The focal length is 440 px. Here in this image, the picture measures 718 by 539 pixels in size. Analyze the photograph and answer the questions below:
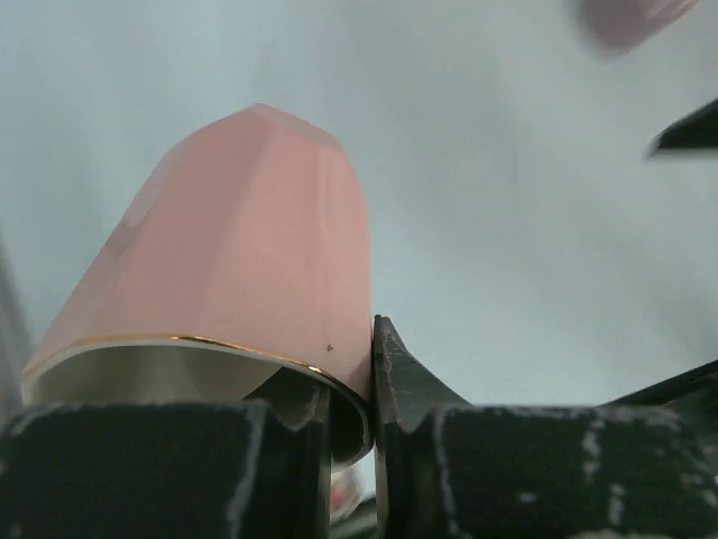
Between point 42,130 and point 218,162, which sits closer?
point 218,162

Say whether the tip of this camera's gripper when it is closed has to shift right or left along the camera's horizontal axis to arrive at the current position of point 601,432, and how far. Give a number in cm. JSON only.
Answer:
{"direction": "right", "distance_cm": 2.0}

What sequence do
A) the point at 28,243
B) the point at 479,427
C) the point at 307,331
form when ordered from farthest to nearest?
the point at 28,243
the point at 307,331
the point at 479,427

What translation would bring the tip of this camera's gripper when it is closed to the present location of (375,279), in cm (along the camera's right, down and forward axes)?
(1.6, -1.1, 34.5)

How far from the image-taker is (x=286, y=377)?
0.298 feet

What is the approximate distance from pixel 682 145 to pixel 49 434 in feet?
0.892

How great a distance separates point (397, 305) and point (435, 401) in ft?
1.386

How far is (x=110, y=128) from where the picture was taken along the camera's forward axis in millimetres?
440

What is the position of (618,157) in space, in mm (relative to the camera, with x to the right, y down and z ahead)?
(332, -149, 564)

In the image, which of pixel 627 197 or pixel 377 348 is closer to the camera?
pixel 377 348

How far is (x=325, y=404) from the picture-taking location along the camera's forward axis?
0.079 meters

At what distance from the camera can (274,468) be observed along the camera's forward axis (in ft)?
0.117

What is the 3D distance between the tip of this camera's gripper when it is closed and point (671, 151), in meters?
0.192

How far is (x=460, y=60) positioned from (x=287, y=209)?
487mm

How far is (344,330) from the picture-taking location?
107 mm

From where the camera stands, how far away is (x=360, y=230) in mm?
145

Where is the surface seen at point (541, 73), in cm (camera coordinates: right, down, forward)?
(22.2, -24.8, 54.2)

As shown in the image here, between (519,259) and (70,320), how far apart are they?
508 mm

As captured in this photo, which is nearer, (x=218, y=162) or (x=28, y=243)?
(x=218, y=162)

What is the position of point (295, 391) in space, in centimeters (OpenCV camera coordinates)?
(-1.3, 2.3, 8.4)

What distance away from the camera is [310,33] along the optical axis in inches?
19.03

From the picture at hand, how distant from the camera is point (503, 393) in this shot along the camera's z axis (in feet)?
1.727

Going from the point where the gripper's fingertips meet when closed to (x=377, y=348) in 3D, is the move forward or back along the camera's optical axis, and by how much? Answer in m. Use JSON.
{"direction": "back", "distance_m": 0.039}

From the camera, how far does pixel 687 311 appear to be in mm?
585

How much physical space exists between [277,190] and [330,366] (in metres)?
0.052

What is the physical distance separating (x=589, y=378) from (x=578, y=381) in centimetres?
1.7

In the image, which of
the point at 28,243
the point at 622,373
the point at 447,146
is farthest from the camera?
the point at 622,373
